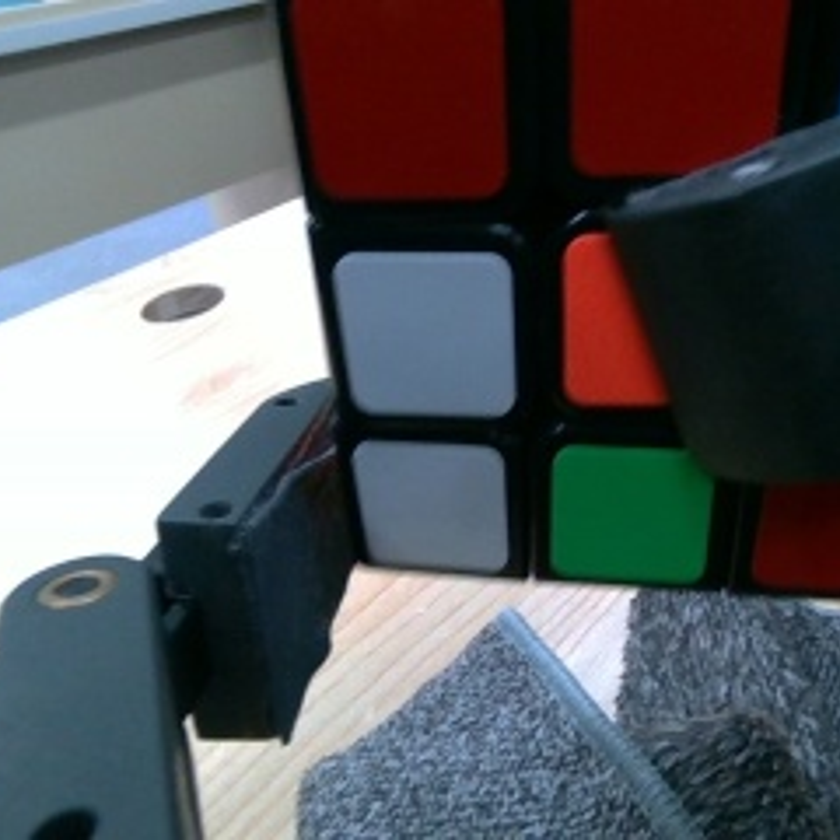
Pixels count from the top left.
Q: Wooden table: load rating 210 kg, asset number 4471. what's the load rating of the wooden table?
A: The table's load rating is 210 kg.
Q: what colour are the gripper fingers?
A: The gripper fingers are black.
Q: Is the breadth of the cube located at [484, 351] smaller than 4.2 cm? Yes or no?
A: yes
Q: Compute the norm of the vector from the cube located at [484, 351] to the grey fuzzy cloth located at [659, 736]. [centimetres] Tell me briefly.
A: Around 15.7 cm, point to point.
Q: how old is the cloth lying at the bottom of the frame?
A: Can't tell the cloth's age from a photo.
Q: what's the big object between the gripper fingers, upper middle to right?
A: a Rubik's cube
